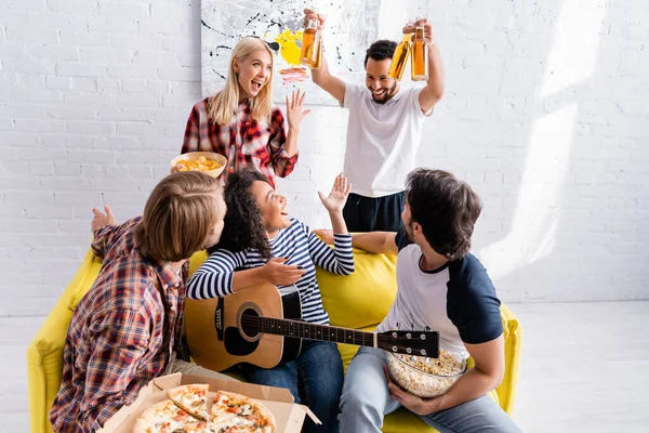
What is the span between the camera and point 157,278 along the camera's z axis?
156 cm

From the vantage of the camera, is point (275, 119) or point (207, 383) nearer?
point (207, 383)

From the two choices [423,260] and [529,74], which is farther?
[529,74]

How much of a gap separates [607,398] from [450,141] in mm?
1511

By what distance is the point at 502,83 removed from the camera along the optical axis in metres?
3.21

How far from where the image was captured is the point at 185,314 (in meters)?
2.02

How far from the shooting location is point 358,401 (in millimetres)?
1681

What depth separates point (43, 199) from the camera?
2.97 metres

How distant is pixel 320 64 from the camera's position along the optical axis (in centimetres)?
241

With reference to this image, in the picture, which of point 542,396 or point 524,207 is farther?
point 524,207

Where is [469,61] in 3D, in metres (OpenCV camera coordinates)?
(0.79, -0.84, 3.13)

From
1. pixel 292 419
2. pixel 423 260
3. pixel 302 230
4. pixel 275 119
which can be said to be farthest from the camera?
pixel 275 119

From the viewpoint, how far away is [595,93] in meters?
3.32

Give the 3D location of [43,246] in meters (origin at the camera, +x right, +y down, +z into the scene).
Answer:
(-1.48, 0.16, 3.04)

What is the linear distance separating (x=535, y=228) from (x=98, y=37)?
2.66 metres

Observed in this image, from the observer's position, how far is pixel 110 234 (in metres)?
1.99

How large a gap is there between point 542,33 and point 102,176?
247 cm

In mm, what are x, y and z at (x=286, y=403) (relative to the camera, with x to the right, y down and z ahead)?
(-99, 481, 1493)

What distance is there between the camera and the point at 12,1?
2.68m

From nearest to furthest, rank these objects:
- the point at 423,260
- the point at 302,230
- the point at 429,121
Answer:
the point at 423,260, the point at 302,230, the point at 429,121

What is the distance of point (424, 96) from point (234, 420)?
1.63m

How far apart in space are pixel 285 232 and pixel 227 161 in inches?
17.0

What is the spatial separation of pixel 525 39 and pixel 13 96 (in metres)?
2.65
